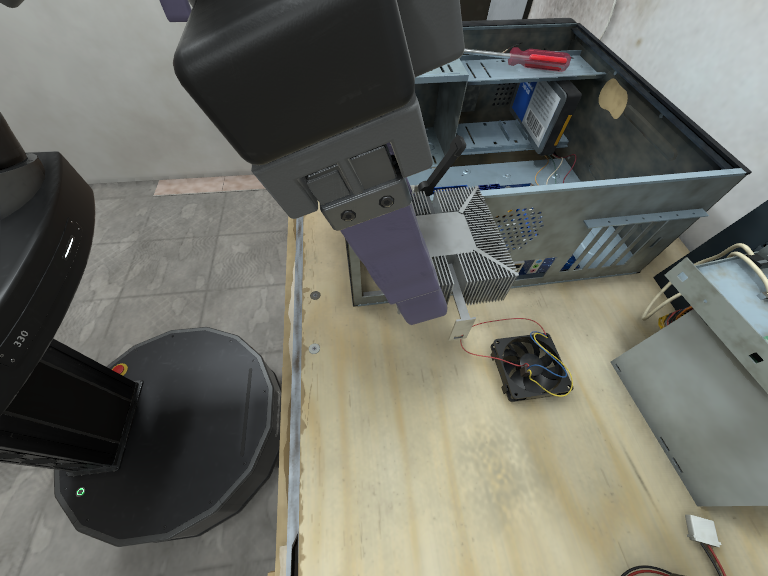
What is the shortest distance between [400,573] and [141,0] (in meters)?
1.885

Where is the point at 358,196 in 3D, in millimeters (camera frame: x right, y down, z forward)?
(-8, -28, 102)

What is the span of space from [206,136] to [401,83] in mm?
2021

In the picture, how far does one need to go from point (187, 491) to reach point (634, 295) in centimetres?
108.0

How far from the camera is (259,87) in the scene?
71 mm

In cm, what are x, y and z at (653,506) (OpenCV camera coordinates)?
(26.1, 21.2, 32.7)

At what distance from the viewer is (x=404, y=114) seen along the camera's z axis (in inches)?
3.23

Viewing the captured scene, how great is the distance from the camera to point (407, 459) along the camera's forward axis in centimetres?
34.4

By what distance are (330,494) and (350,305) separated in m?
0.212

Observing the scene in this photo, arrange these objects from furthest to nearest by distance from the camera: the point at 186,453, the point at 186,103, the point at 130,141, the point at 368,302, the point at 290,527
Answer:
the point at 130,141 > the point at 186,103 > the point at 186,453 > the point at 368,302 > the point at 290,527

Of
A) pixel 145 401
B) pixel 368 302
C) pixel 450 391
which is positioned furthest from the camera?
pixel 145 401

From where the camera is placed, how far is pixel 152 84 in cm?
150.0

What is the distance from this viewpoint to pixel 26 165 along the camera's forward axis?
1.489 feet

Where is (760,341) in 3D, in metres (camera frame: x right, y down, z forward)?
(0.274, 0.039, 0.246)

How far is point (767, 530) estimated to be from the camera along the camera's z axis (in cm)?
31.8

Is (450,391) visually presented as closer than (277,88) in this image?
No

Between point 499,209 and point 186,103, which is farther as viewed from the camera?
point 186,103

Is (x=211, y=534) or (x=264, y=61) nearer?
(x=264, y=61)

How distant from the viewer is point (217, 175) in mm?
1921

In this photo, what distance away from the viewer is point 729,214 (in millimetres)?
455

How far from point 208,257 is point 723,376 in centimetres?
175.3

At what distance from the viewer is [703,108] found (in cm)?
47.6

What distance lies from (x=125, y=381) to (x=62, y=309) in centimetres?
65.1
